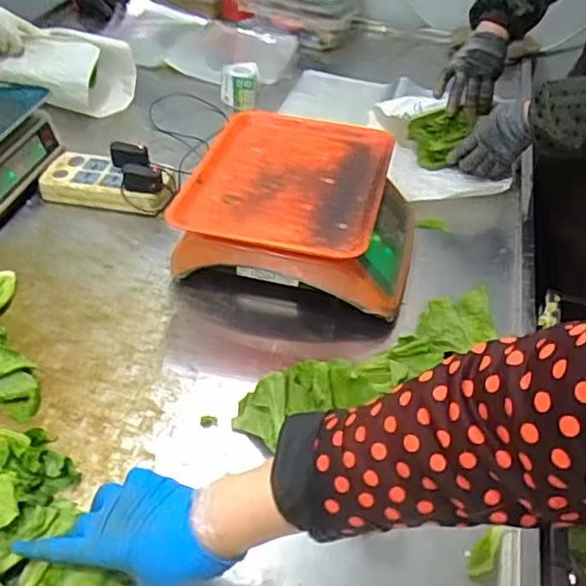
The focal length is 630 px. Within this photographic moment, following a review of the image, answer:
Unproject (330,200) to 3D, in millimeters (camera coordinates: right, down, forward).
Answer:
(45, -110, 752)

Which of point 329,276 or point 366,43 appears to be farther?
point 366,43

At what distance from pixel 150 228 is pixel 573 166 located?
1.940 ft

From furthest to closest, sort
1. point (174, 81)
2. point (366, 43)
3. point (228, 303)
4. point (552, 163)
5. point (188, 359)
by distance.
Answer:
point (366, 43) > point (174, 81) > point (552, 163) > point (228, 303) > point (188, 359)

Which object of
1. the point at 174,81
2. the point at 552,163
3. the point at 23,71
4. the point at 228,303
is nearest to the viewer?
the point at 228,303

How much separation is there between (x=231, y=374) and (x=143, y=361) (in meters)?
0.100

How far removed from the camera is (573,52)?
1.335 m

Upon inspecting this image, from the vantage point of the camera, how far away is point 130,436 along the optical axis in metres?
0.636

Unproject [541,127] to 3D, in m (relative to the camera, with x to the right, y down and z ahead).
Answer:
(0.341, -0.226, 0.856)

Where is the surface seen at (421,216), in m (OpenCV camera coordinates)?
(0.183, -0.110, 0.892)

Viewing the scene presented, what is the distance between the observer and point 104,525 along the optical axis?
0.484m

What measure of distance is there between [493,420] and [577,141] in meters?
0.624

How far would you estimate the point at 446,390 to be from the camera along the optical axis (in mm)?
363

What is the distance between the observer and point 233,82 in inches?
43.62

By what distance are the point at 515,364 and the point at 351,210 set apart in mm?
434

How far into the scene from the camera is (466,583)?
541 millimetres

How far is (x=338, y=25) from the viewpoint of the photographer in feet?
4.177

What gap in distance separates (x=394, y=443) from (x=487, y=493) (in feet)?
0.192

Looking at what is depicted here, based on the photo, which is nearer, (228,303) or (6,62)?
(228,303)

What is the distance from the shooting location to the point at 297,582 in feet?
1.760

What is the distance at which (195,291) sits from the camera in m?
0.783

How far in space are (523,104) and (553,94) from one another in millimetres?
53

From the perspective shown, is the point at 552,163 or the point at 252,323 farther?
the point at 552,163
